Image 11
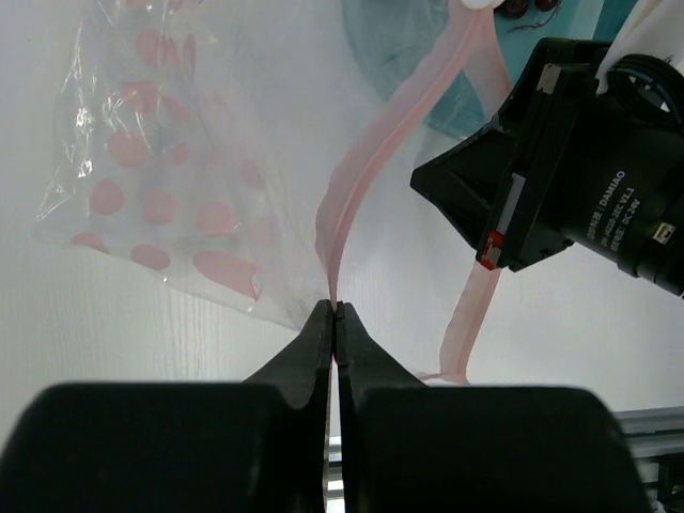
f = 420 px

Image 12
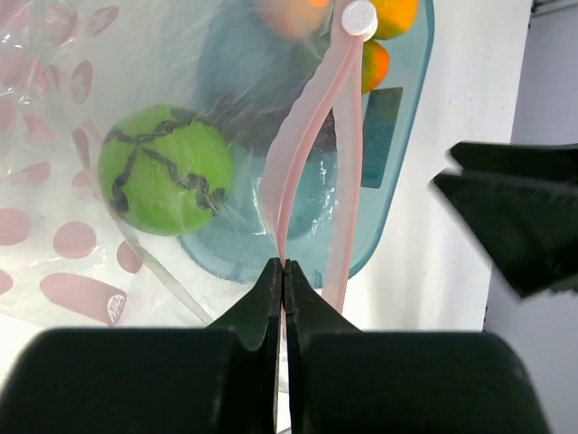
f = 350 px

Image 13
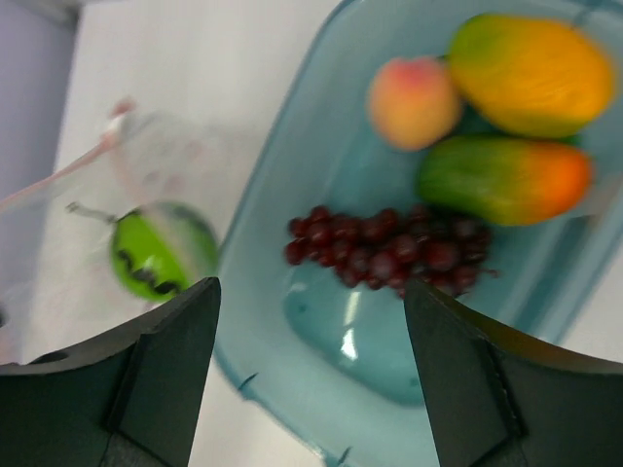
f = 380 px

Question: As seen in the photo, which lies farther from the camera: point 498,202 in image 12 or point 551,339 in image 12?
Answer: point 551,339 in image 12

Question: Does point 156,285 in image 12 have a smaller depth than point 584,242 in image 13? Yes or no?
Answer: no

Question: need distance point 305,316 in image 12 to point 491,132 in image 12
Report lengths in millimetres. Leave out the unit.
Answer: 716

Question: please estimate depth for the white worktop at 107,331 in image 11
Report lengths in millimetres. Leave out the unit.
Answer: 356

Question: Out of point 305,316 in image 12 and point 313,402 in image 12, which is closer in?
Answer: point 313,402 in image 12

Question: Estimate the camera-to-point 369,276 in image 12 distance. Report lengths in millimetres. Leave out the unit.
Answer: 545

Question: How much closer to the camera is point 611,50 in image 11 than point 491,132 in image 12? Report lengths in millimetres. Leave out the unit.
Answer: 515

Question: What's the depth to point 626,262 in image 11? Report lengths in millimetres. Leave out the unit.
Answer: 160

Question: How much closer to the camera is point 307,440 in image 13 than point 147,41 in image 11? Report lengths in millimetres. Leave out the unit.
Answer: 56

